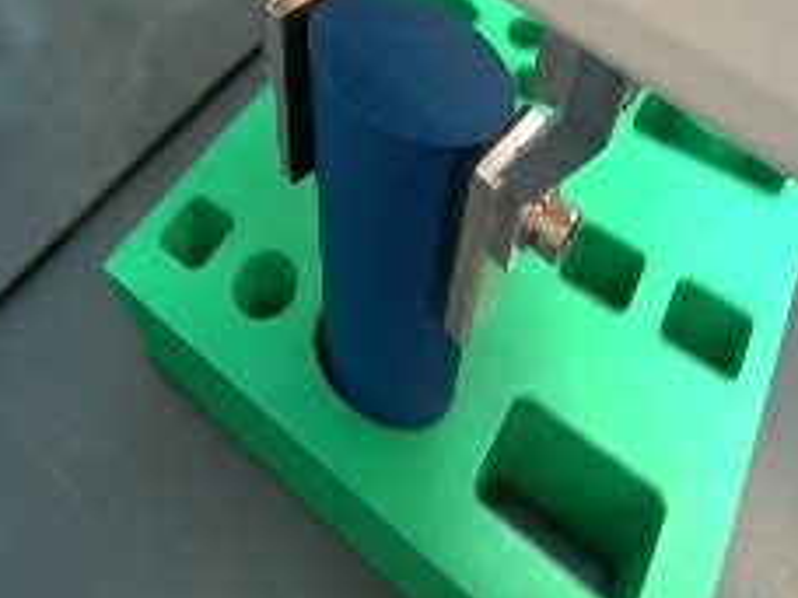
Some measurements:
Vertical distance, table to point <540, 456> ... 2.7 cm
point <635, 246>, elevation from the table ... 5.0 cm
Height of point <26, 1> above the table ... 6.7 cm
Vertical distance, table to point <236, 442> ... 0.0 cm
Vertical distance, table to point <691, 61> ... 18.0 cm
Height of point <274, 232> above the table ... 4.9 cm
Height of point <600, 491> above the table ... 3.1 cm
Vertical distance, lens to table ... 21.7 cm
